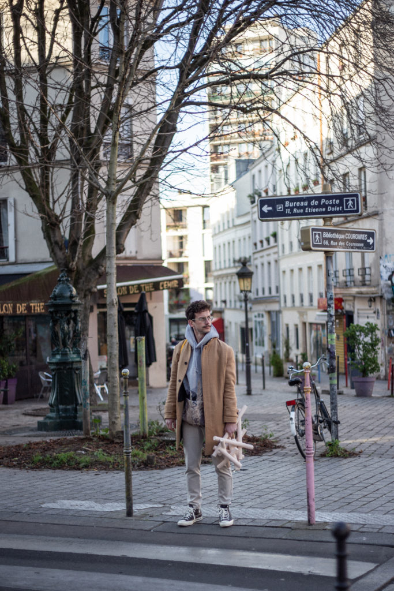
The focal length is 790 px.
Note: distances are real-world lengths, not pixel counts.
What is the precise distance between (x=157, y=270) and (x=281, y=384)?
651 cm

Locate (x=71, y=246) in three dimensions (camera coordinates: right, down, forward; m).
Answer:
(-2.55, -0.99, 16.08)

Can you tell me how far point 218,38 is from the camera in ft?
38.8

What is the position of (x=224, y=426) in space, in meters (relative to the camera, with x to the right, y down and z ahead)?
(0.22, 1.05, 6.37)

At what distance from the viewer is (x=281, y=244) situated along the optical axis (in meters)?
52.5

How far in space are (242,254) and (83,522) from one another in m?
60.1

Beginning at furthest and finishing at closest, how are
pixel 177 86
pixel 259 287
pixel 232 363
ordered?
1. pixel 259 287
2. pixel 177 86
3. pixel 232 363

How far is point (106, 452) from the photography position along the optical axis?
10180mm

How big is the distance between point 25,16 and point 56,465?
7.19 metres

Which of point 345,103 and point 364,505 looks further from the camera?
point 345,103

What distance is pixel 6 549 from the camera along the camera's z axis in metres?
5.86

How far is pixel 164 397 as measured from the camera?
71.4ft

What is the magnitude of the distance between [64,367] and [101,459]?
13.5 feet

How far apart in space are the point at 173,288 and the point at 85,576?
68.4ft

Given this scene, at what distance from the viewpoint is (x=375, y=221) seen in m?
33.1

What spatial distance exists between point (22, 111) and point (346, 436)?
26.2ft

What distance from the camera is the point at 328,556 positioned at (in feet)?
17.7

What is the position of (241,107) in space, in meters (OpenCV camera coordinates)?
(0.73, -3.07, 12.97)

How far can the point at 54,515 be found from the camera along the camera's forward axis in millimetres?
7129

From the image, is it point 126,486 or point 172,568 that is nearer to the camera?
point 172,568

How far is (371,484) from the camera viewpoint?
25.8 feet

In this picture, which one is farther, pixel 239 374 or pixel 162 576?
pixel 239 374

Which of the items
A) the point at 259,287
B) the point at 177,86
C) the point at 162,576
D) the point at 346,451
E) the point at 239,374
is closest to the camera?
the point at 162,576
